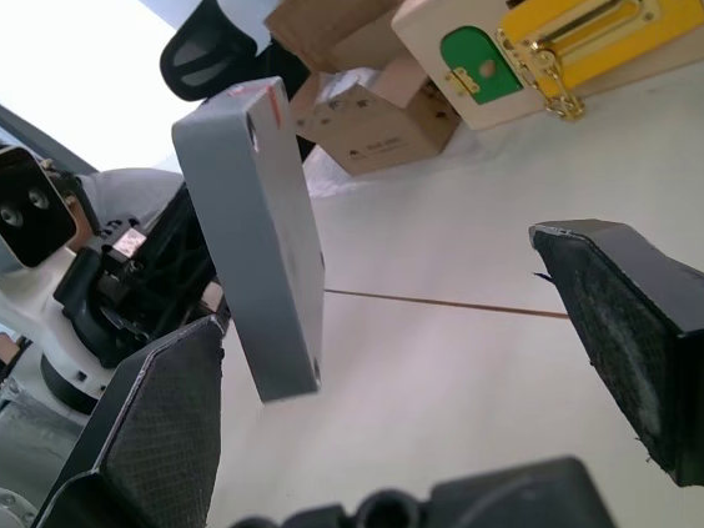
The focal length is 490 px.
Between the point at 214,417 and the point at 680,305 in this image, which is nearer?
the point at 680,305

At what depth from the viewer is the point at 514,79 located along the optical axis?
16.40 inches

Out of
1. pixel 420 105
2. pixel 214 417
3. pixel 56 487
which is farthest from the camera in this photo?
pixel 420 105

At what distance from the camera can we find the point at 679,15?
310mm

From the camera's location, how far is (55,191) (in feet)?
0.55

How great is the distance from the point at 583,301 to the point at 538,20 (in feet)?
1.11

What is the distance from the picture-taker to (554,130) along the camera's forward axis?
437 millimetres

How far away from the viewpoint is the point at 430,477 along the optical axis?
0.800 feet

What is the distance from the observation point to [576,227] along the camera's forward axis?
0.09 meters

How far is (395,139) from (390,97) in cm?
4.9

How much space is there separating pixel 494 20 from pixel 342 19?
0.27 meters

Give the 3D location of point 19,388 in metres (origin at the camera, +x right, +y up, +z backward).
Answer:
(-0.144, -0.054, -0.205)

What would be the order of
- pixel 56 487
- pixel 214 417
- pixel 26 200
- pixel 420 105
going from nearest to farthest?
pixel 56 487
pixel 214 417
pixel 26 200
pixel 420 105

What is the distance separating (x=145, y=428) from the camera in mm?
70

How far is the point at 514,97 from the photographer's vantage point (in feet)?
1.43

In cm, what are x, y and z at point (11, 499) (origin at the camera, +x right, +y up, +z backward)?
(-14.5, -10.0, -20.0)

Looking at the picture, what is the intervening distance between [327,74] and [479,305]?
0.42m

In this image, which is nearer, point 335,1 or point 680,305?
point 680,305

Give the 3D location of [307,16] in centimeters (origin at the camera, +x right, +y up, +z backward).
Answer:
(-5.7, 31.7, -62.3)

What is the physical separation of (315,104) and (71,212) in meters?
0.45

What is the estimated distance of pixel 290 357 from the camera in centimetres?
10.4

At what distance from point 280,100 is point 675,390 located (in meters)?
0.12

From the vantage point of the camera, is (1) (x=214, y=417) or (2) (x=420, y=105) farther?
(2) (x=420, y=105)
